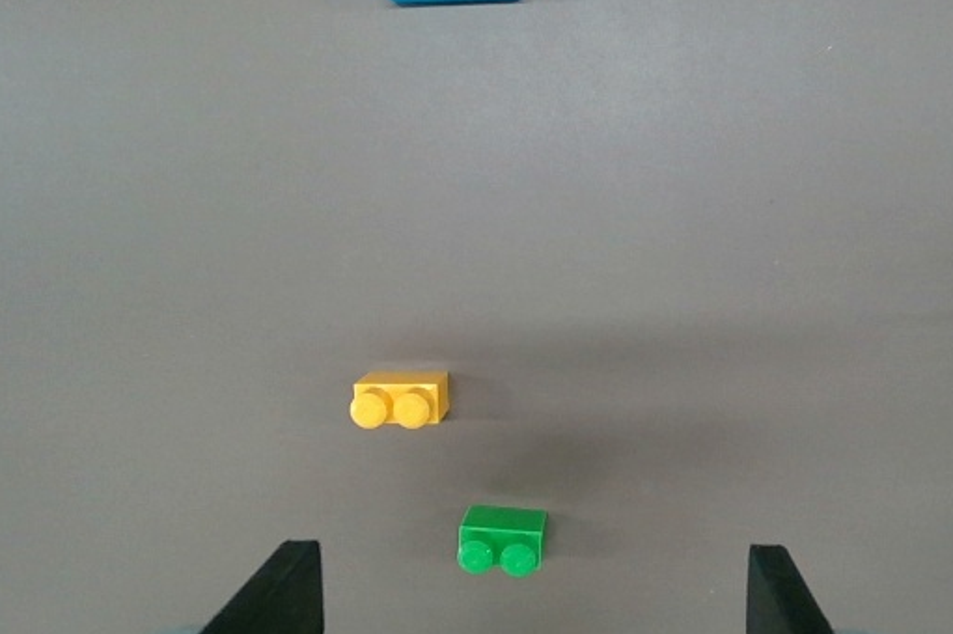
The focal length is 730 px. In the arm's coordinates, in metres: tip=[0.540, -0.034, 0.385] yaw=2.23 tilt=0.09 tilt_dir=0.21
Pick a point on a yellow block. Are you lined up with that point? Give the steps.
Yellow block: at (388, 399)
Going straight down, the gripper lands at: (591, 281)
Error right in the image: about -0.146 m
Error up in the image: about -0.077 m
Image right, in the arm's axes = (cos(yaw), sin(yaw)) = (cos(2.23), sin(2.23)) = (-0.612, 0.790)
Image up, in the arm's axes = (-sin(yaw), cos(yaw)) = (-0.790, -0.612)
Move = error right * image right + error up * image up = -0.146 * (-0.612, 0.790) + (-0.077) * (-0.790, -0.612) = (0.150, -0.068) m
Target = tip + move = (0.540, -0.034) + (0.150, -0.068) = (0.690, -0.102) m
Length of the move = sqrt(0.150^2 + (-0.068)^2) = 0.165 m
Lined up (within 0.02 m)? 0.165 >= 0.02, so no
